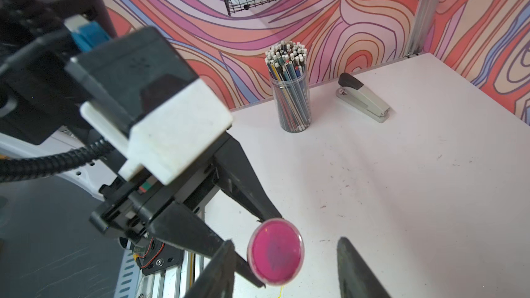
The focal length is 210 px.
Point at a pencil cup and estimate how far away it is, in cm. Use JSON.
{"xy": [290, 91], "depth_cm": 44.1}
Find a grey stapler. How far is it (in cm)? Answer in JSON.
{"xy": [354, 93], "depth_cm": 53.0}
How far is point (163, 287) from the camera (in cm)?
35.4
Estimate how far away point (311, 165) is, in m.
0.46
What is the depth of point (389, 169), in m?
0.43
